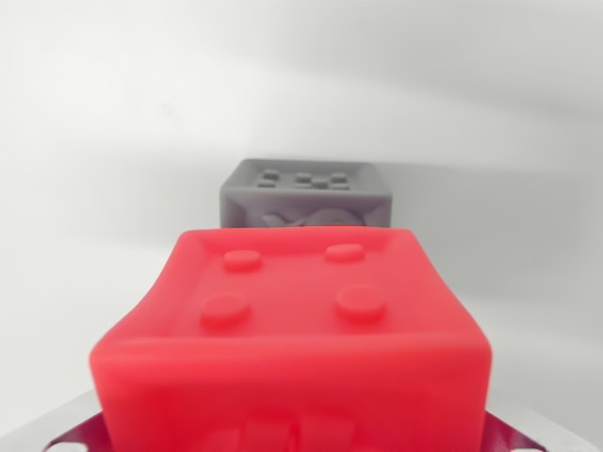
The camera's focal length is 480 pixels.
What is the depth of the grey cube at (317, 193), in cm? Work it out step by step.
Physical span ≈ 5.3 cm
Endpoints: (220, 193), (390, 193)
Span in pixels = 390 - 220 = 170 px
Distance = focal length · physical span / span in pixels = 480 · 5.3 / 170 = 15.0 cm
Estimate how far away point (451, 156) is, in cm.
19.7
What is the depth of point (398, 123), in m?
0.194
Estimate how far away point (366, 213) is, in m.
0.151
